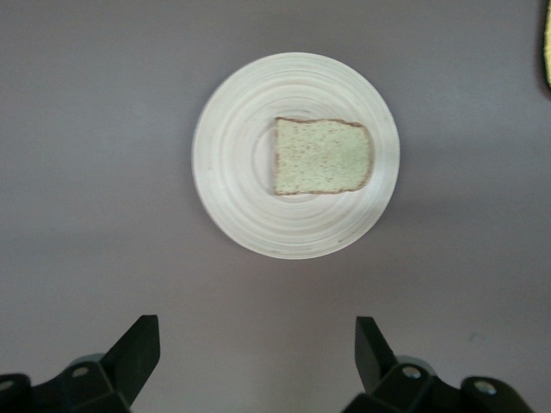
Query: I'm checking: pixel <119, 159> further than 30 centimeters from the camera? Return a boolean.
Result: true
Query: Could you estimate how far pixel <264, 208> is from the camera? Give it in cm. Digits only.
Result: 52.7
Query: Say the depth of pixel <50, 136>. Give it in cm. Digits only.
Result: 52.0
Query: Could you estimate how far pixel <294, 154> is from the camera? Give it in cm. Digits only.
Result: 49.8
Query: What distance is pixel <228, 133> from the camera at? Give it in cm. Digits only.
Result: 50.0
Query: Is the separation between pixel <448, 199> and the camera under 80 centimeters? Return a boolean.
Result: true
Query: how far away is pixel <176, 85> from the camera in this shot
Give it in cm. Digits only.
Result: 50.8
